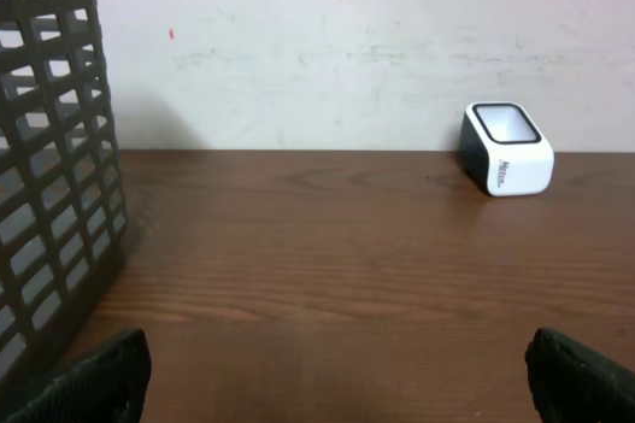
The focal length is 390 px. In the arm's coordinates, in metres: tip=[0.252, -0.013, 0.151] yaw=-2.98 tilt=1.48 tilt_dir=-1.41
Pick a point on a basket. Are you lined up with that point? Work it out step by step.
Basket: pixel (36, 210)
Going straight down, the gripper lands: below the image
Error right in the image ≈ -0.176 m
Error up in the image ≈ 0.134 m
Image right, in the arm's axes = (cos(yaw), sin(yaw)) = (cos(-2.98), sin(-2.98)) = (-0.987, -0.161)
Image up, in the arm's axes = (-sin(yaw), cos(yaw)) = (0.161, -0.987)
Move = error right × image right + error up × image up = -0.176 × (-0.987, -0.161) + 0.134 × (0.161, -0.987) = (0.195, -0.104) m
New position = tip + move = (0.252, -0.013) + (0.195, -0.104) = (0.447, -0.117) m
Length of the move = √(0.195² + (-0.104)²) = 0.221 m
Lined up (within 0.02 m)? 0.221 ≥ 0.02, so no
